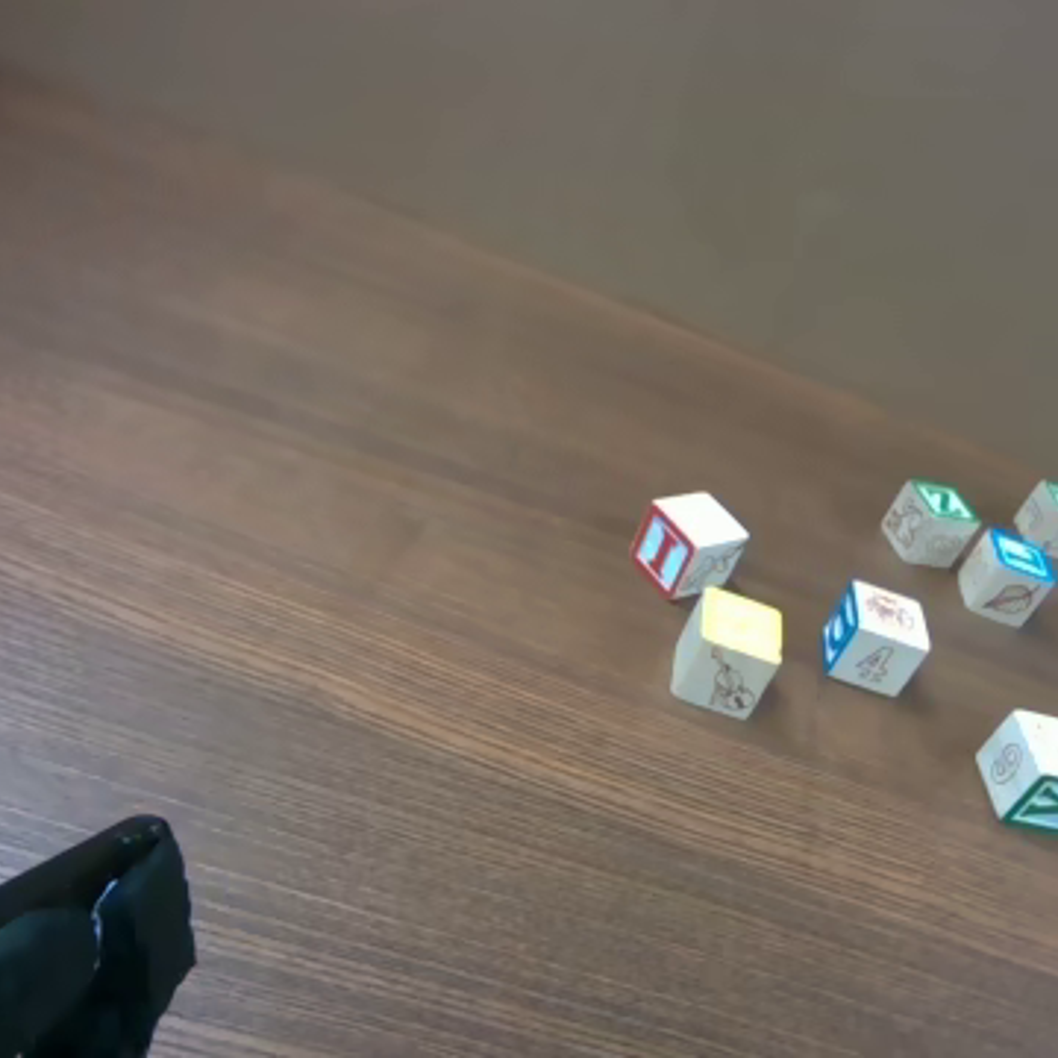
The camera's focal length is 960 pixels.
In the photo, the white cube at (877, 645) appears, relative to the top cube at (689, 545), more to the right.
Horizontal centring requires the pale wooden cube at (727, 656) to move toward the left.
